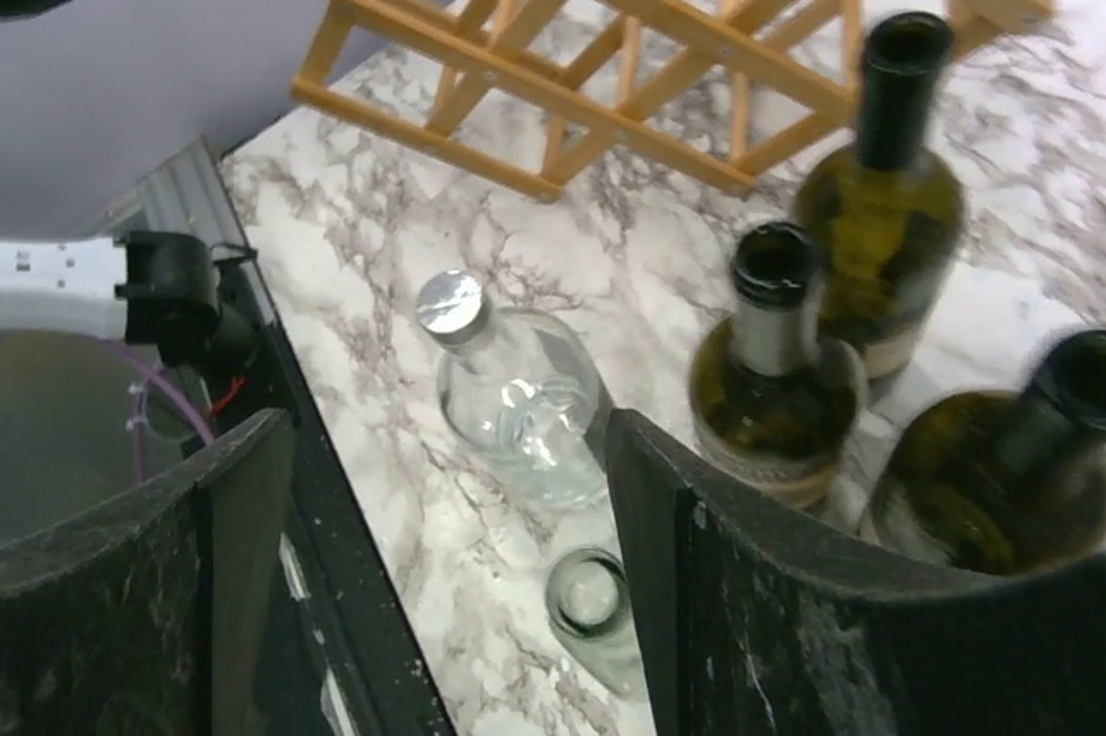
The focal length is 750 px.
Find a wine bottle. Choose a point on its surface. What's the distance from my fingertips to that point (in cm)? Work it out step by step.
Where the fingertips would meet: at (452, 423), depth ~ 14.9 cm
Wine bottle: at (878, 203), depth ~ 31.2 cm
Forward = object depth - fingertip depth = 31.2 - 14.9 = 16.3 cm
Right of the fingertips ~ 17.3 cm
Down from the fingertips ~ -7.1 cm
Straight-line distance = sqrt(forward**2 + right**2 + down**2) = sqrt(16.3**2 + 17.3**2 + (-7.1)**2) = 24.8 cm
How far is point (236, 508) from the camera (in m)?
0.112
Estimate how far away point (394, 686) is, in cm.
50.7
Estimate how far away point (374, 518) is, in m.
0.566
